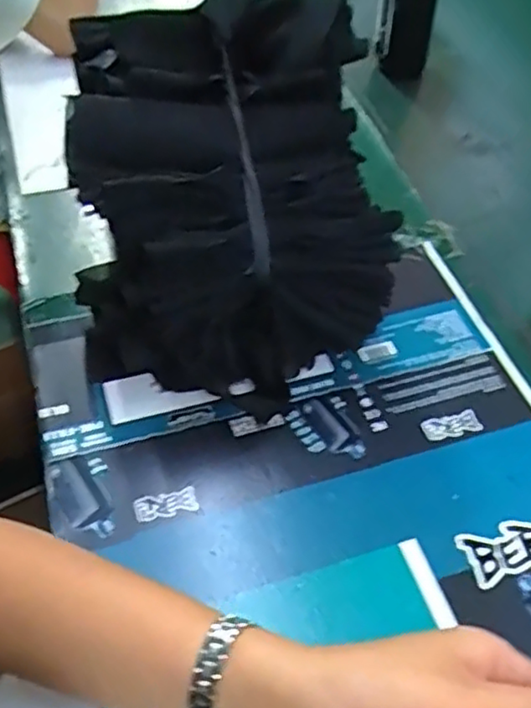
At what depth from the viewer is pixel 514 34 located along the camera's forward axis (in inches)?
50.10

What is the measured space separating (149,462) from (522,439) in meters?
0.281

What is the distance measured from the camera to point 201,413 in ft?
1.674

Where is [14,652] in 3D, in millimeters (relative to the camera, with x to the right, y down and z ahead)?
(-126, 150, 327)

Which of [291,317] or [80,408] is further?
[80,408]

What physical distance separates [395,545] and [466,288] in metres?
0.251

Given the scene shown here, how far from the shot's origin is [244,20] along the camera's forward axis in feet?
1.447

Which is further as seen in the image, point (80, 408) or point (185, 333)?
point (80, 408)

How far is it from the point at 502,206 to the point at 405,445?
0.978ft

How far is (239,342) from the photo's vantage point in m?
0.459

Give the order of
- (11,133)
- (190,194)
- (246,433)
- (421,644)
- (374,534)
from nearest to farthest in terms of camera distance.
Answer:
(421,644), (190,194), (374,534), (246,433), (11,133)

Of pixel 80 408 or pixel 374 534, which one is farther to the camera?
pixel 80 408

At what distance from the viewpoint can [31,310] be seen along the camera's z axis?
1.845ft

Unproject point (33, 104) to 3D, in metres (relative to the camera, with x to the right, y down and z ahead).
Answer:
(-0.239, -0.256, 0.699)

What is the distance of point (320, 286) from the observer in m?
0.451

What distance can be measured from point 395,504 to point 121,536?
0.193m

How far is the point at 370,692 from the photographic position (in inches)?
10.35

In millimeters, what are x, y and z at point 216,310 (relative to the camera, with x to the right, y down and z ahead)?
(-32, -28, 437)

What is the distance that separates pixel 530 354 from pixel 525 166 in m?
0.255

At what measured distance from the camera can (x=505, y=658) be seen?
0.965ft

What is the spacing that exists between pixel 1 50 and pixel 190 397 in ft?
1.585

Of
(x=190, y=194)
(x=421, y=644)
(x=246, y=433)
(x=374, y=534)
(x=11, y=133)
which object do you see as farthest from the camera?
(x=11, y=133)

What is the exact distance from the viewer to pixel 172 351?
0.467 m
